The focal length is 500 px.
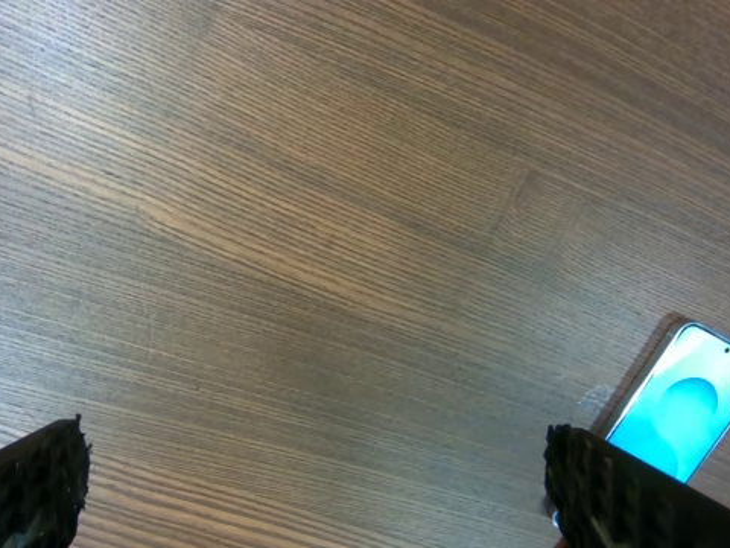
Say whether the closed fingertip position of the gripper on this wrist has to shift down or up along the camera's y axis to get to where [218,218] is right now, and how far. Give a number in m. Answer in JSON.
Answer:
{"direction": "up", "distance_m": 0.060}

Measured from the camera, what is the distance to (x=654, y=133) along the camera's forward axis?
0.262 m

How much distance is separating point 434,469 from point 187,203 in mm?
200

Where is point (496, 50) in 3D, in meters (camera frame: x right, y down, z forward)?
(0.061, -0.104, 0.234)

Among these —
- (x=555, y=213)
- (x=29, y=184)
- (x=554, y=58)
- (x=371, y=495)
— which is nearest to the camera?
(x=29, y=184)

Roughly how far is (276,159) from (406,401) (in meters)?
0.146

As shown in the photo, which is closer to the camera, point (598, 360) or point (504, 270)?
point (504, 270)

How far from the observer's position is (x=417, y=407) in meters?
0.274

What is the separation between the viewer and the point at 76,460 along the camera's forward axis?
0.088 meters

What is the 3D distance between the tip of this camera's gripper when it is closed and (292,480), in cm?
19.6

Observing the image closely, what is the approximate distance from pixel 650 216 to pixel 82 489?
0.285 meters

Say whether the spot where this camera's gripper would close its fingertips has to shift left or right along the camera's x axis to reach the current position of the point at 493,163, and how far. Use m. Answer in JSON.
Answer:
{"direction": "right", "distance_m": 0.071}

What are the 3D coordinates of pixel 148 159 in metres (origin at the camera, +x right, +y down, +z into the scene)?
(-0.097, -0.051, 0.213)

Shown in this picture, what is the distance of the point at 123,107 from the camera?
0.206 meters

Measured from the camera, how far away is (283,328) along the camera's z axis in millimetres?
247

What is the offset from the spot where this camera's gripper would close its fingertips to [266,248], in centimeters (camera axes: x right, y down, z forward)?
(-3.9, -4.6, 14.0)

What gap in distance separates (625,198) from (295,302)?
0.180 m

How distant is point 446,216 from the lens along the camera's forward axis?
0.820 ft

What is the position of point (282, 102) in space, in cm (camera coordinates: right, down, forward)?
(-3.7, -7.7, 22.0)

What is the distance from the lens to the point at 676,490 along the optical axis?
2.83 inches

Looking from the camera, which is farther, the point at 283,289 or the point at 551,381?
the point at 551,381

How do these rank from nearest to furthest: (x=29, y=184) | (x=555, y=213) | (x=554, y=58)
(x=29, y=184), (x=554, y=58), (x=555, y=213)

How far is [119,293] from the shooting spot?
0.225 metres

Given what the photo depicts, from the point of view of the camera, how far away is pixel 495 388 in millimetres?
282

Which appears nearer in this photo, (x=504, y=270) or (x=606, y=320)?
(x=504, y=270)

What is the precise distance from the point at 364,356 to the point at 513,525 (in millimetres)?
153

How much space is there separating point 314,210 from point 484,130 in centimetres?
9.1
